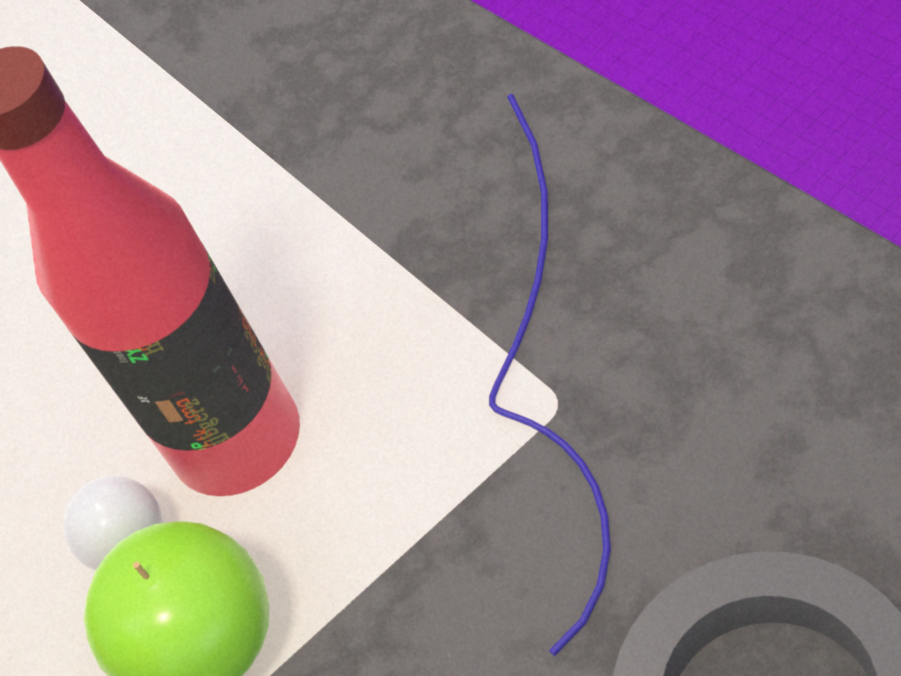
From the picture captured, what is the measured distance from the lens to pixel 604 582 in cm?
65.3

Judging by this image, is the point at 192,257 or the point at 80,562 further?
the point at 80,562

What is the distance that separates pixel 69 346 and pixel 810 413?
0.34 metres

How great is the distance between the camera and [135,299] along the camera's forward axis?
603mm

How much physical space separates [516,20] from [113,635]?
1527mm

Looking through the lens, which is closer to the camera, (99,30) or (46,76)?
(46,76)

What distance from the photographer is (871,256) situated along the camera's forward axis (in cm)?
71.0

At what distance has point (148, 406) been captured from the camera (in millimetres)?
657

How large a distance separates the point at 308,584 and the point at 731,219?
0.24 meters

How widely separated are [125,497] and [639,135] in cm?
28.5

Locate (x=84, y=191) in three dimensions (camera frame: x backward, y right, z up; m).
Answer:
(-0.575, -0.125, 0.050)

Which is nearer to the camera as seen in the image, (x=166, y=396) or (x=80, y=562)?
(x=166, y=396)

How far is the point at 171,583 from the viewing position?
0.62 meters

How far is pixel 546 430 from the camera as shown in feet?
2.28

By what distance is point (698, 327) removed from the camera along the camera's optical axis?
710 mm

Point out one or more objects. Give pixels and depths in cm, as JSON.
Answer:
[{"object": "bottle", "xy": [142, 295], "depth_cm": 60.3}]

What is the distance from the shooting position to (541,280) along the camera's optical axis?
0.74 meters

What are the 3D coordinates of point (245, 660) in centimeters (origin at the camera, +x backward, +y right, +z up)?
(-63.8, -7.7, -12.2)
